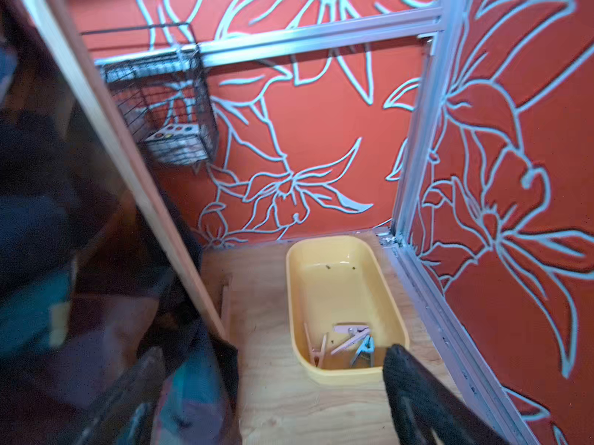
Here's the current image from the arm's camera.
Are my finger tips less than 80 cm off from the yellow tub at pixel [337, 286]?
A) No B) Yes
B
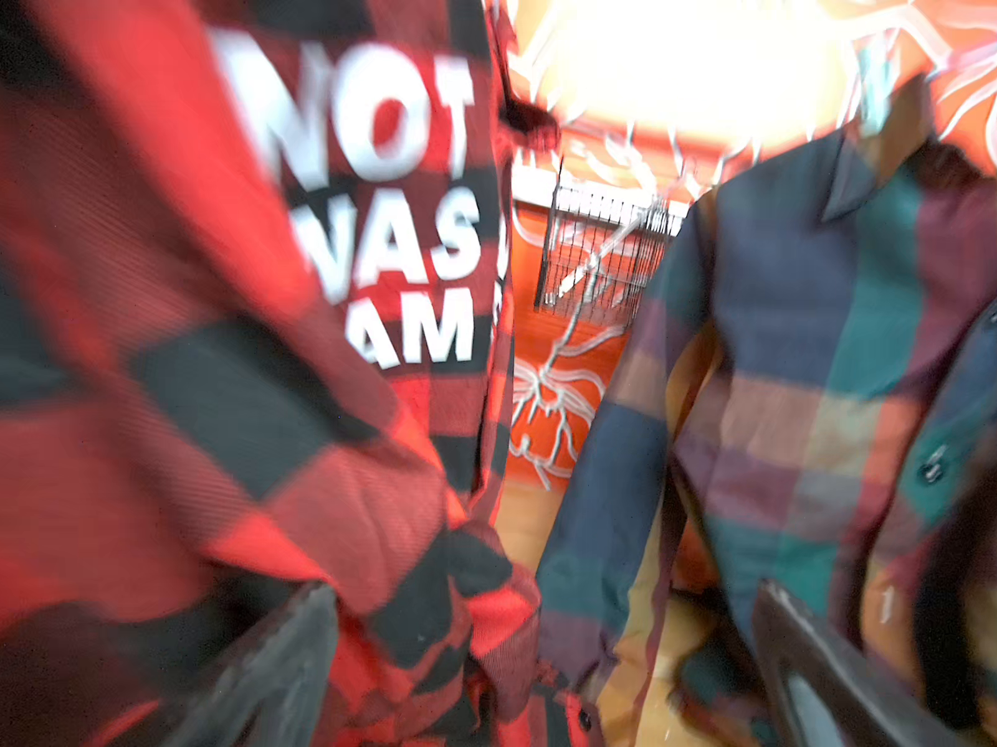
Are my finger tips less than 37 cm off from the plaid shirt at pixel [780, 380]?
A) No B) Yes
B
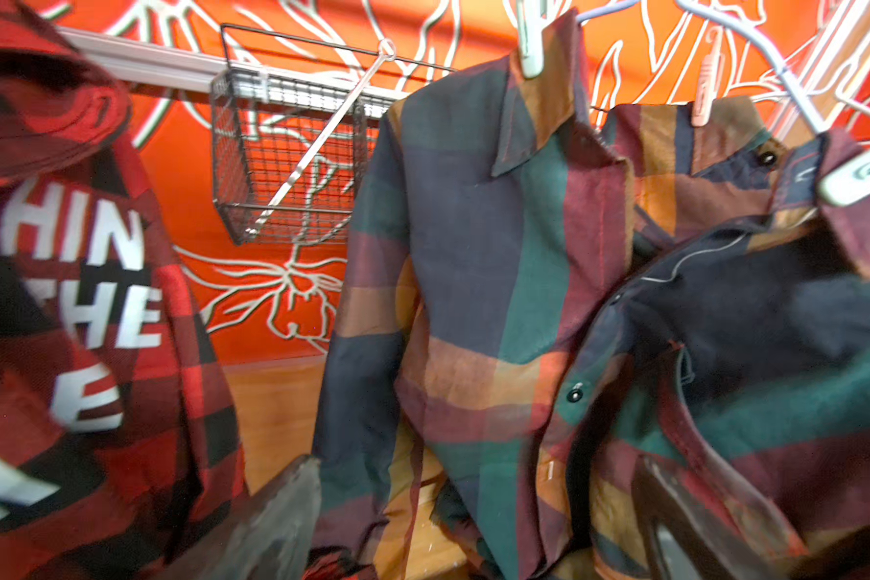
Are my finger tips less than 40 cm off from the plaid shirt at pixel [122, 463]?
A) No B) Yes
B
